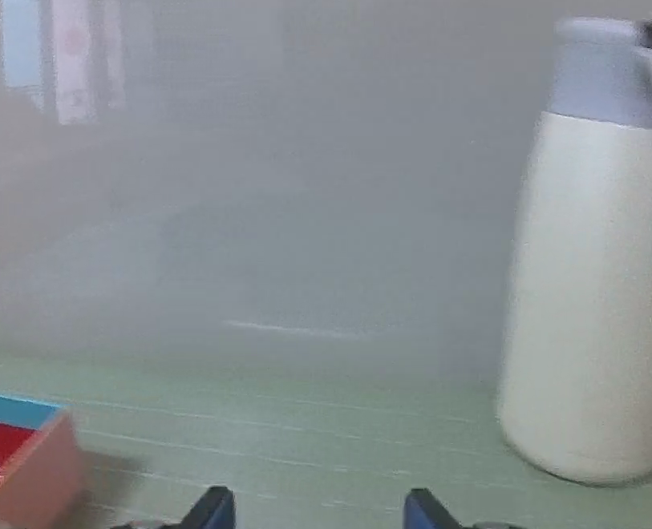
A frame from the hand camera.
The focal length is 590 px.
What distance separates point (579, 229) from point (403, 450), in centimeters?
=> distance from point (579, 229) to point (403, 450) is roughly 17.3 centimeters
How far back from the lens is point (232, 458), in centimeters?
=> The distance from the camera to point (232, 458) is 35.2 centimeters.
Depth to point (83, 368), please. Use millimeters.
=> From where the picture was taken, point (83, 368) is about 471 millimeters away.
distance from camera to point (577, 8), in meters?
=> In camera coordinates, point (577, 8) has a depth of 0.363 meters.
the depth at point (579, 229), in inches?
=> Relative to the camera, point (579, 229) sits at a depth of 11.4 inches.
